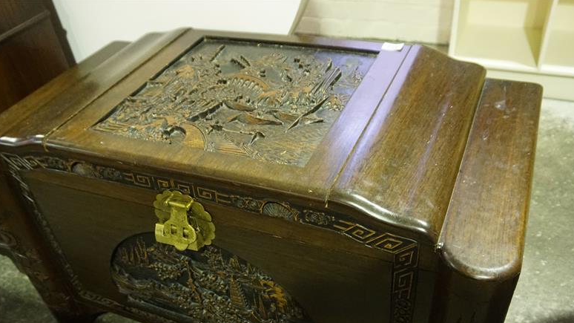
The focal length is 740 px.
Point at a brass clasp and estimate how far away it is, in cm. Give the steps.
Position in the image: (182, 221)
Edges: (156, 197), (208, 244)
Apparent span = √((208 - 156)² + (244 - 197)²) = 70 px
Physical span ≈ 10.9 cm
Distance from the camera = focal length · physical span / apparent span = 740 · 10.9 / 70 = 115.2 cm
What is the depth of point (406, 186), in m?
1.027
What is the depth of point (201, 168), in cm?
108.8
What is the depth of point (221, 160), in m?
1.098
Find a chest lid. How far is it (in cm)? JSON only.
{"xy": [277, 119], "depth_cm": 118.0}
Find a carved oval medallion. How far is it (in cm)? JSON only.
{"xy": [213, 294], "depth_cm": 128.9}
